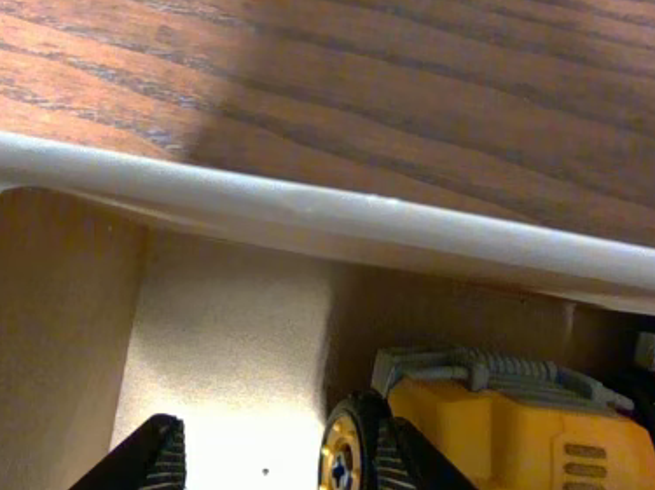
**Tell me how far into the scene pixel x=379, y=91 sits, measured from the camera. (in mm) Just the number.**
154

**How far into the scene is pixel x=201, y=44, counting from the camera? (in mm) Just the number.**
148

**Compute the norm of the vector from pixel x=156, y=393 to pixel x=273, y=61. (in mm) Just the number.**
93

